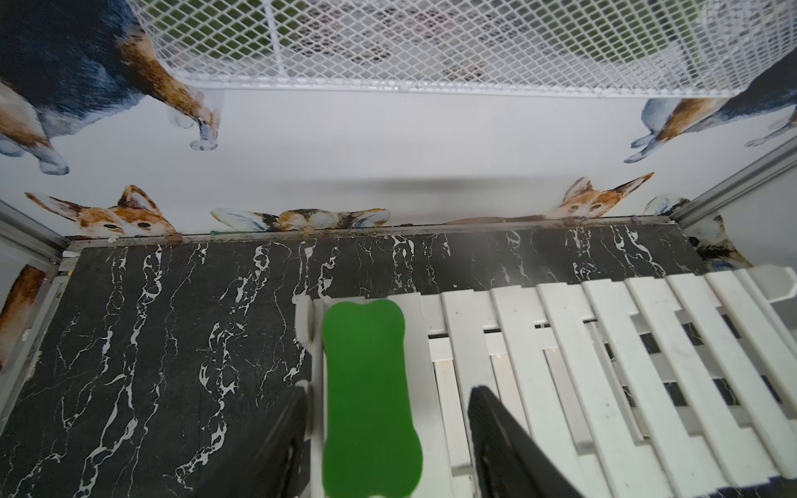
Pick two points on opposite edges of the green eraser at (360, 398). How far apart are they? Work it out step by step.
True size ≈ 3.3 cm
Edges: (327, 398), (409, 398)
Size in the image = 409 - 327 = 82 px
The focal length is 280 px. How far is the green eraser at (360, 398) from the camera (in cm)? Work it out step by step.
Depth = focal length · true size / size in the image = 280 · 3.3 / 82 = 11.3 cm
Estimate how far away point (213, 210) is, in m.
0.438
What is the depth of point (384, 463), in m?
0.105
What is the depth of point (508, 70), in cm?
15.8
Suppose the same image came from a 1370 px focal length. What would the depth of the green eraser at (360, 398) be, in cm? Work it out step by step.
Depth = focal length · true size / size in the image = 1370 · 3.3 / 82 = 55.1 cm
